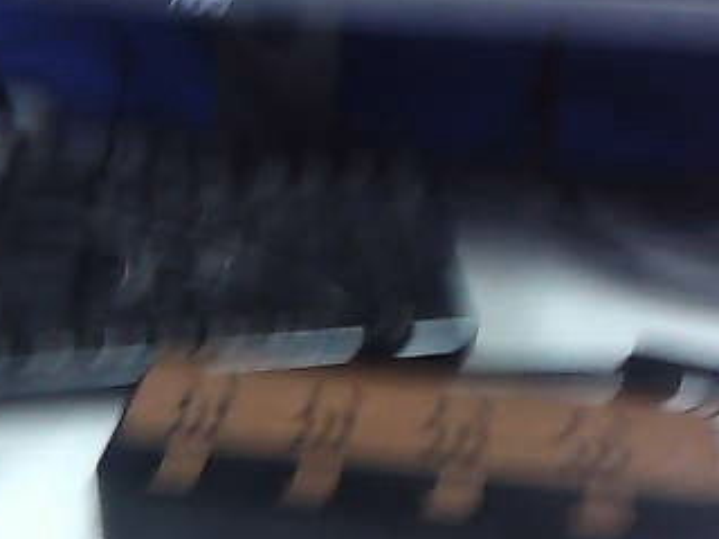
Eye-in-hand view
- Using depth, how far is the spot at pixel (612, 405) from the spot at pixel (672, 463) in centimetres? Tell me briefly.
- That's roughly 3.2 centimetres.
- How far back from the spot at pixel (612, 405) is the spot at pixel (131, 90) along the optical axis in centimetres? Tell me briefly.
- Estimated 22.2 centimetres.
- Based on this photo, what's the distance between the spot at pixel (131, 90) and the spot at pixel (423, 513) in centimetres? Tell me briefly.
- 35.5 centimetres or so.
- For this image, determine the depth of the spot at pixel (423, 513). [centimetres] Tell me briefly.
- The depth is 30.8 centimetres.
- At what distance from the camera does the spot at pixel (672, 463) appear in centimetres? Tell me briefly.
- 33.0 centimetres or so.
